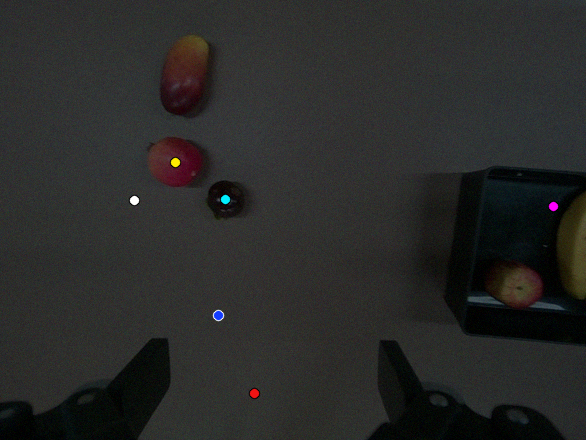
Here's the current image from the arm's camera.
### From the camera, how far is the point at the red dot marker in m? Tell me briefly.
The point at the red dot marker sits about 0.654 m away.

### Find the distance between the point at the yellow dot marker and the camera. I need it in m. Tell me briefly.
I'd say 0.536 m.

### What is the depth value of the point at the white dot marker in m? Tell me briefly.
About 0.613 m.

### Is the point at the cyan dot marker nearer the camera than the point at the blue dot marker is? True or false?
True

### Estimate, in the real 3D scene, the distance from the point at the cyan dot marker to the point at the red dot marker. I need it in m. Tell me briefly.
~0.368 m

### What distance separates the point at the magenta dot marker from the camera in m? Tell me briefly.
The point at the magenta dot marker sits about 0.570 m away.

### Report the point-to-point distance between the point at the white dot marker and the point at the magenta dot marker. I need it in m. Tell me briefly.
Straight line: 0.700 m.

